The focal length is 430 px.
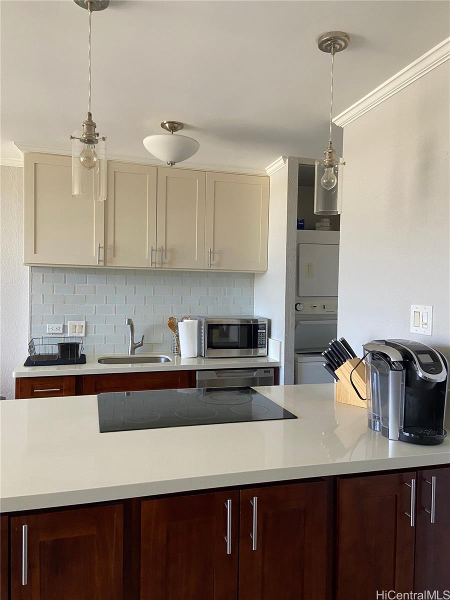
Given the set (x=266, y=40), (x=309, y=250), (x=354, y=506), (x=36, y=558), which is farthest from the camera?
(x=309, y=250)

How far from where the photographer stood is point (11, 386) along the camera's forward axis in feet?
10.5

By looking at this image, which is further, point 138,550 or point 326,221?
point 326,221

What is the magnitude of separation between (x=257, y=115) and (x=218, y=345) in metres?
1.60

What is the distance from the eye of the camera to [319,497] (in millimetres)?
1253

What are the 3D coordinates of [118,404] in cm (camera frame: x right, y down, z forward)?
(-43, 43, 175)

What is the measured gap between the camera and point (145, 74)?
6.04 ft

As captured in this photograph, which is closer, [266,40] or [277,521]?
[277,521]

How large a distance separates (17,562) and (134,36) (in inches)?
66.1

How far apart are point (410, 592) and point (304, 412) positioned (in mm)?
646

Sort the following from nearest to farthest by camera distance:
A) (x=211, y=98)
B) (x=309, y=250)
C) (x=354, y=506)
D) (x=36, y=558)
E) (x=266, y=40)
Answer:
(x=36, y=558)
(x=354, y=506)
(x=266, y=40)
(x=211, y=98)
(x=309, y=250)

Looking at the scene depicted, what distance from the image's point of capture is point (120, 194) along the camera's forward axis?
3031 millimetres

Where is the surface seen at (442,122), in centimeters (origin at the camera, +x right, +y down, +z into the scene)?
(82, -67, 163)

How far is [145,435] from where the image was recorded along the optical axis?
4.60 feet

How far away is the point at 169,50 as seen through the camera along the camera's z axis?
1657 millimetres

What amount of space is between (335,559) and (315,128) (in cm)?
211

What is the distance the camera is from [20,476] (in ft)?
3.59

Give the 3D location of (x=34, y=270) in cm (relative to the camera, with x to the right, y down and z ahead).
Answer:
(-140, -22, 316)

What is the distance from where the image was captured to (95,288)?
3.29m

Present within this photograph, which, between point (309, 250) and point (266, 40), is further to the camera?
point (309, 250)

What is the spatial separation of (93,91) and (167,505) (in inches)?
70.7

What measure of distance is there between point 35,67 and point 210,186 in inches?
62.0

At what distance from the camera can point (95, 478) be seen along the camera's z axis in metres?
1.09
